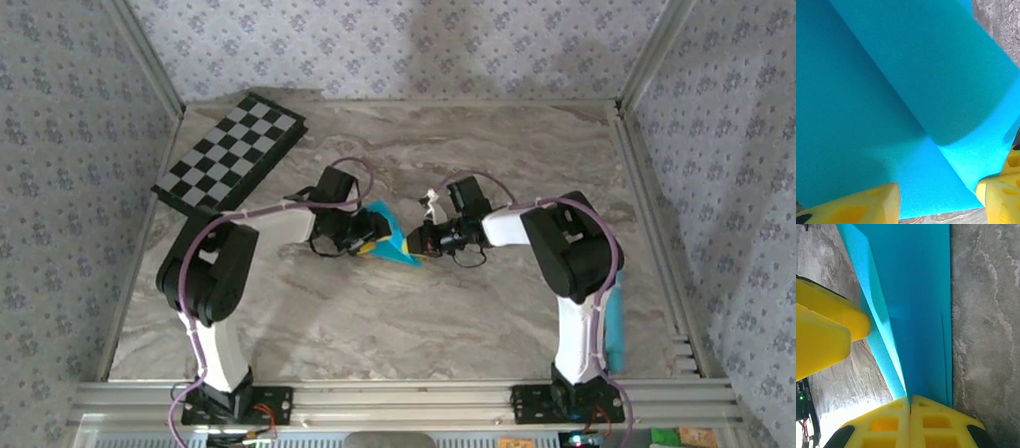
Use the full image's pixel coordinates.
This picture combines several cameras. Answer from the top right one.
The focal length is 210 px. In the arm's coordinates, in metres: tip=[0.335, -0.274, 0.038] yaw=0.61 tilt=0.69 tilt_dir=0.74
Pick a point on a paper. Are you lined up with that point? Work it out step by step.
Paper: pixel (873, 94)
Where the gripper would land if lowered straight down: (922, 177)
Gap right in the image: about -0.020 m
Gap up in the image: about 0.046 m
Image right, in the arm's axes = (cos(yaw), sin(yaw)) = (cos(0.61), sin(0.61)) = (0.820, 0.573)
Image up, in the arm's axes = (-sin(yaw), cos(yaw)) = (-0.573, 0.820)
Move = gap right * image right + gap up * image up = -0.020 * (0.820, 0.573) + 0.046 * (-0.573, 0.820) = (-0.043, 0.026) m
Target = tip + move = (0.335, -0.274) + (-0.043, 0.026) = (0.292, -0.248) m
Distance to move = sqrt((-0.043)^2 + 0.026^2) = 0.050 m
Lined up (within 0.02 m)? 0.050 >= 0.02, so no
